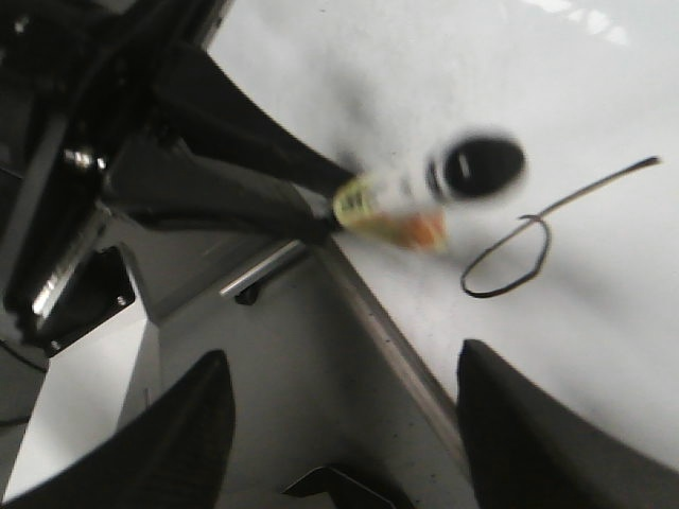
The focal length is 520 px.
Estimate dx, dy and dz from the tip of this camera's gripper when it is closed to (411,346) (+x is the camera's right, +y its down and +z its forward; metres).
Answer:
(0.034, 0.022, 0.154)

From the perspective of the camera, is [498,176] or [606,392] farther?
[606,392]

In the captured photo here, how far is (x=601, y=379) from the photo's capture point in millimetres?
185

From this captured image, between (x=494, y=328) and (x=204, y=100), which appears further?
(x=494, y=328)

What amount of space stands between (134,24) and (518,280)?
168 millimetres

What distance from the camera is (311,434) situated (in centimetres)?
126.9

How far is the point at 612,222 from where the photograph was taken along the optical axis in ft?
0.582

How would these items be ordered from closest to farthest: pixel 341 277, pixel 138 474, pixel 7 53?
pixel 138 474
pixel 7 53
pixel 341 277

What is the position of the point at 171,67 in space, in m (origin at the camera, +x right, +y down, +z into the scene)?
(-0.058, -0.059, 0.175)

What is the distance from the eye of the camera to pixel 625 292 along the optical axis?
6.91 inches

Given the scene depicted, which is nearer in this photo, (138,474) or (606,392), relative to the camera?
(138,474)

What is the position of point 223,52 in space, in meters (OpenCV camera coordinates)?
(-0.102, -0.161, 0.441)

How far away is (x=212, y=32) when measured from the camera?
19.7 centimetres

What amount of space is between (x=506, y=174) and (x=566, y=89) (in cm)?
7.5

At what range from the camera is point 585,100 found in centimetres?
18.2

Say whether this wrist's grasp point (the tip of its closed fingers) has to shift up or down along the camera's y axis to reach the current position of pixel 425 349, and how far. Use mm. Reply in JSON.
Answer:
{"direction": "down", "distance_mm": 21}

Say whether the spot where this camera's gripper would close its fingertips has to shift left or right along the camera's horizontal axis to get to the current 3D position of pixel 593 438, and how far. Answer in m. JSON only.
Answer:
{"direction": "right", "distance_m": 0.035}

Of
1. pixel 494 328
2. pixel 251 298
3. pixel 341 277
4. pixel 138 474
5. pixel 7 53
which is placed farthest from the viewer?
pixel 251 298

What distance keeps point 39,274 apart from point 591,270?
0.603 feet

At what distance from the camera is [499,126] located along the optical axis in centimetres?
21.3

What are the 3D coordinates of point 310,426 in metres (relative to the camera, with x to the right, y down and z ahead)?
(-0.082, 0.451, 1.280)

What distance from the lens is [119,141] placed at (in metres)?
0.173

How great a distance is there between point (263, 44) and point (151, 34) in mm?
218

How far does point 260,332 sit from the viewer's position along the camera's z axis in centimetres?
147.4

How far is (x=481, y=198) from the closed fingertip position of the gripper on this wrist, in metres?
0.061

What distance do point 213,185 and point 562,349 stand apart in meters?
0.141

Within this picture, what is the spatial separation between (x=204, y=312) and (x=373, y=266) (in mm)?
1366
